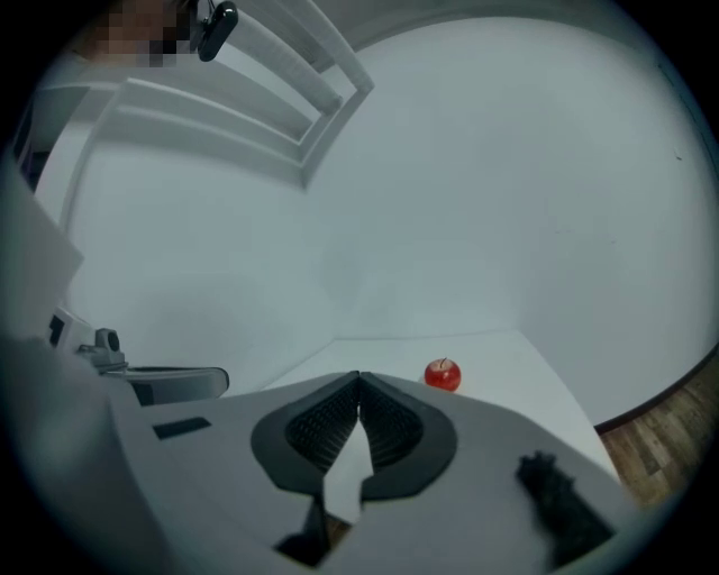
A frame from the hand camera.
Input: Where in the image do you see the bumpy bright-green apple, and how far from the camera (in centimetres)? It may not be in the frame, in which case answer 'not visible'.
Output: not visible
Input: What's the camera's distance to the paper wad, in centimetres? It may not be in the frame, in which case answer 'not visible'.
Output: not visible
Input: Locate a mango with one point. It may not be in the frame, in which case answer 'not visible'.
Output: not visible
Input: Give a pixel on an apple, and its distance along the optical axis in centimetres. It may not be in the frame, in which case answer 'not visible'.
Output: (444, 376), 29.9 centimeters
